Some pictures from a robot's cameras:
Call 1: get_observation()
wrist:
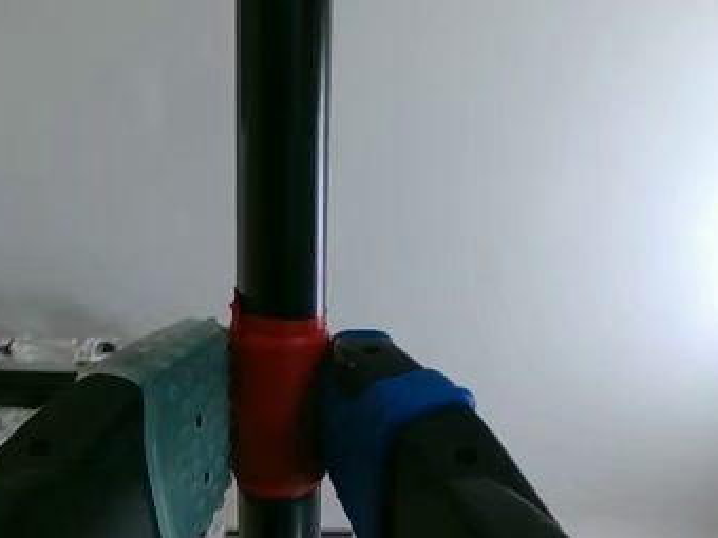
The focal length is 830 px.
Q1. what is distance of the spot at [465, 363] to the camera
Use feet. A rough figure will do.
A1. Approximately 6 feet.

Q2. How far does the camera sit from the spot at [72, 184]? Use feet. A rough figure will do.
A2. Approximately 5 feet.

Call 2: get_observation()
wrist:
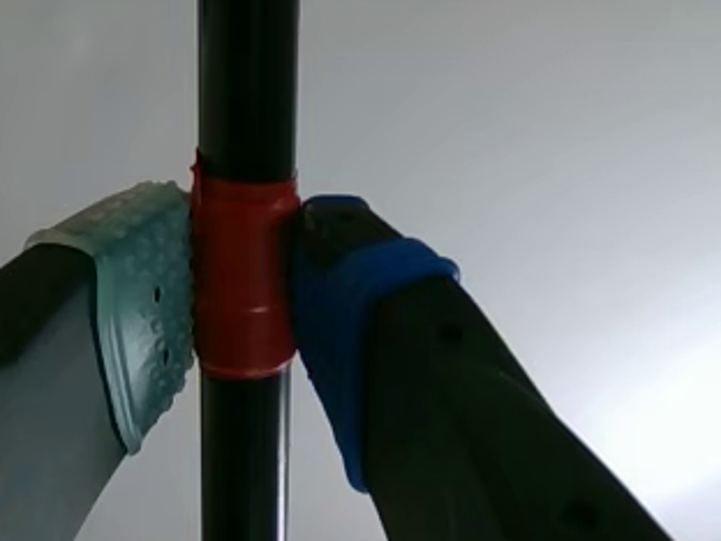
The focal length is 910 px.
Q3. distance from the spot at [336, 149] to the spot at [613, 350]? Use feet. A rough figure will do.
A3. Approximately 2 feet.

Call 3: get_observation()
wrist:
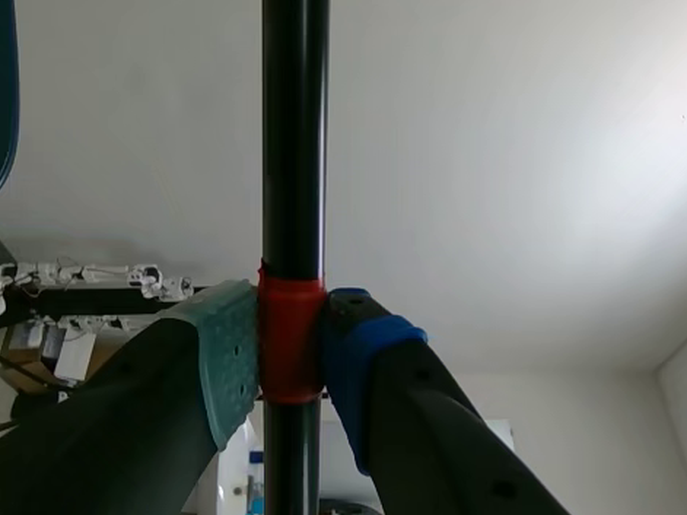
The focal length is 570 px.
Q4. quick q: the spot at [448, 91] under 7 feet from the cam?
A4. Yep.

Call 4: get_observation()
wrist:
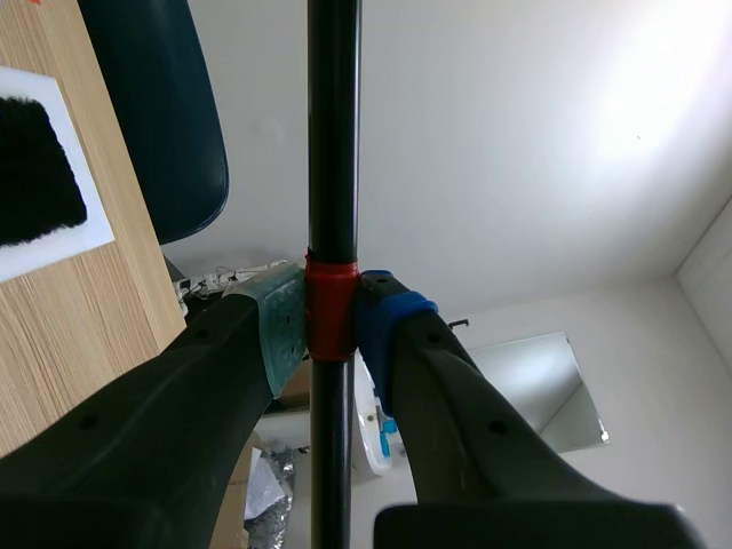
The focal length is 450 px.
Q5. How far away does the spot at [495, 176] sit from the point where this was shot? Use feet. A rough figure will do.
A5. Approximately 5 feet.

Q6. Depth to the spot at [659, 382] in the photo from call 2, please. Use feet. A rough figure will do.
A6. Approximately 5 feet.

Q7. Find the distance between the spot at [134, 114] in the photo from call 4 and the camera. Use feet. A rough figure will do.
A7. Approximately 2 feet.

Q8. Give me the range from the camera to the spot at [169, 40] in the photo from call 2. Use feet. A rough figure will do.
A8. Approximately 4 feet.

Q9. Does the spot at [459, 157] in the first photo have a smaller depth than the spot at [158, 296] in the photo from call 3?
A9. Yep.

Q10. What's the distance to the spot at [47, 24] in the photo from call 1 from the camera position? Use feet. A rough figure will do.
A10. Approximately 4 feet.

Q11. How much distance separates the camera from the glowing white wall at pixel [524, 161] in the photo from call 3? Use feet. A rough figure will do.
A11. Approximately 5 feet.

